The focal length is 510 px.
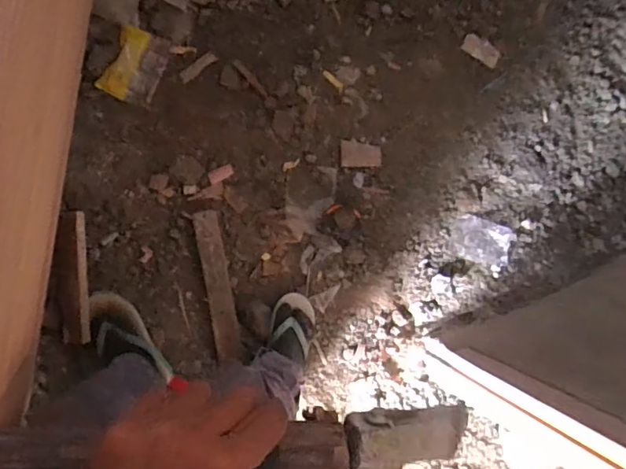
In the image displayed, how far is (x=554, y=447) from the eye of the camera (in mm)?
1212

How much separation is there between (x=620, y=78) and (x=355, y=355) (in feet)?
3.10

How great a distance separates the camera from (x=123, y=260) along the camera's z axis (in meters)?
1.06

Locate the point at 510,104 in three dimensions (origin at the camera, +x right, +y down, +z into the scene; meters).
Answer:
(0.468, -0.309, 1.209)

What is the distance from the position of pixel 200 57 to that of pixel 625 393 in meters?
1.00

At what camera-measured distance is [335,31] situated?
115.0cm

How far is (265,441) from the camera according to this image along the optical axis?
29.0 centimetres

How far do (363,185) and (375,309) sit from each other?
0.29 metres

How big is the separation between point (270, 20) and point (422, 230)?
0.58m

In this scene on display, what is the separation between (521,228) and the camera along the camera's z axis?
117.4 cm

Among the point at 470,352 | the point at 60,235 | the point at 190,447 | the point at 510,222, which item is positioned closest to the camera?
the point at 190,447

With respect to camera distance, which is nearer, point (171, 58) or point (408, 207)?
point (171, 58)

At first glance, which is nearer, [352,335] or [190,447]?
[190,447]

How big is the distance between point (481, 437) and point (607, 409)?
496 mm

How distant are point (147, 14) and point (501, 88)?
0.81 m

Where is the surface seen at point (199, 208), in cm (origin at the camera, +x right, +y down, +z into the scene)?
(-24.0, -5.4, 107.6)

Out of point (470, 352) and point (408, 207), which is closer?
point (470, 352)

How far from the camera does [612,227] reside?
48.97 inches

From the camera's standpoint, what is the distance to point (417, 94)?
3.895ft

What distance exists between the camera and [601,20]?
124.3cm

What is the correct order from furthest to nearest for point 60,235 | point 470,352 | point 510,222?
point 510,222
point 470,352
point 60,235

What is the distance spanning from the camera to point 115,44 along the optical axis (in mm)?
1036

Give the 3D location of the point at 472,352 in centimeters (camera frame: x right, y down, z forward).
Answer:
(33.3, 24.8, 106.4)
